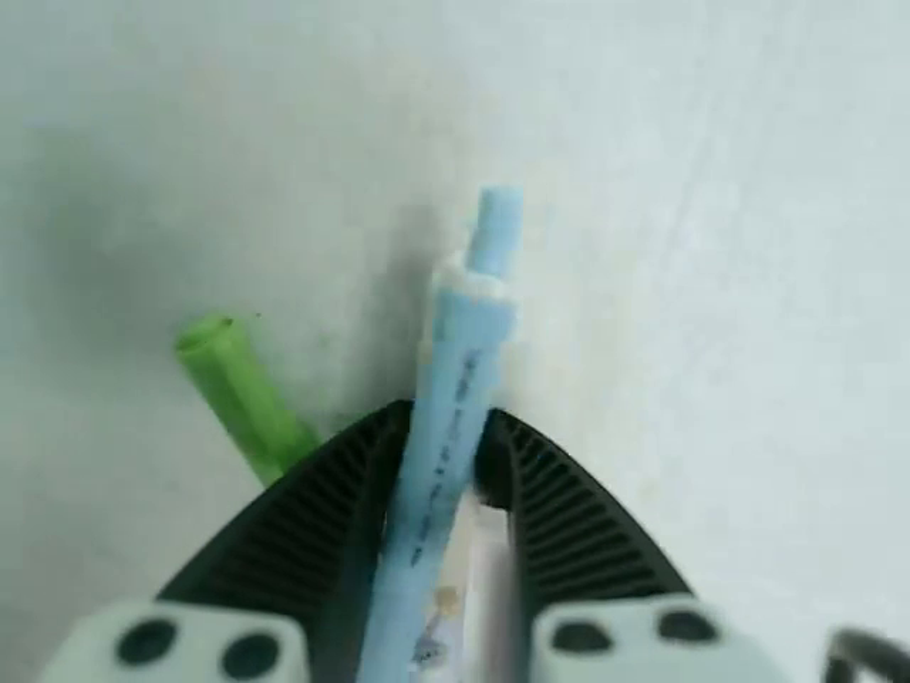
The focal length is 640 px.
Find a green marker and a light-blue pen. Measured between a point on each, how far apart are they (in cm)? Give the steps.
Green marker: pixel (235, 392), depth ≈ 12.3 cm
Light-blue pen: pixel (469, 329), depth ≈ 10.8 cm
Offset in the image plane ≈ 4.6 cm
Depth offset = 12.3 − 10.8 = 1.5 cm
Distance = √(offset in the image plane² + depth offset²) = √(4.6² + 1.5²) = 4.8 cm
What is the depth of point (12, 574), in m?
0.146
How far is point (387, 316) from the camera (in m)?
0.125
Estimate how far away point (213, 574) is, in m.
0.088
